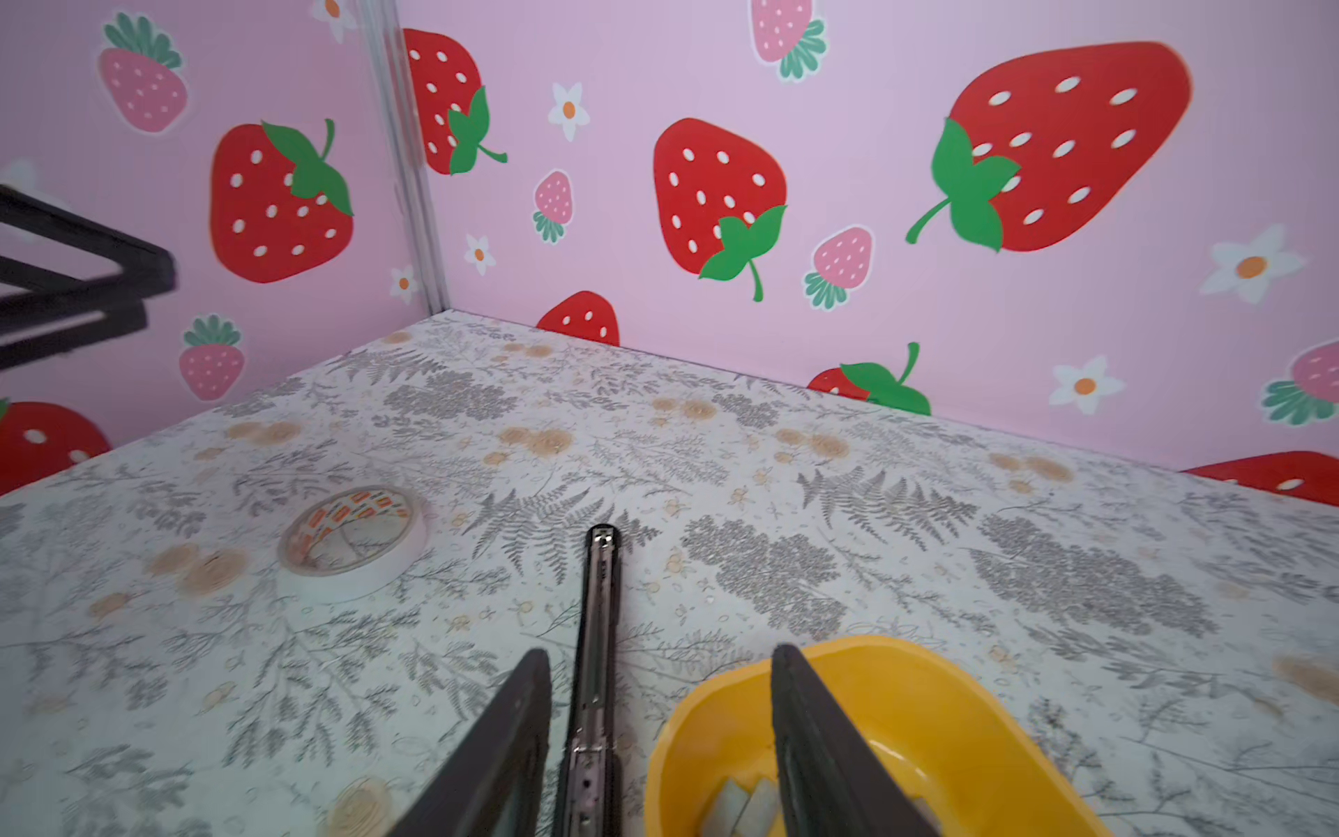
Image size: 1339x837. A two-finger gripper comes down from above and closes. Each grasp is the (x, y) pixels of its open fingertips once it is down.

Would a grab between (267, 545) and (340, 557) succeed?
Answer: Yes

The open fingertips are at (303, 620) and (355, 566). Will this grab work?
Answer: Yes

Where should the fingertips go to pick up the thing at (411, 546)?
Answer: [[268, 585], [322, 561]]

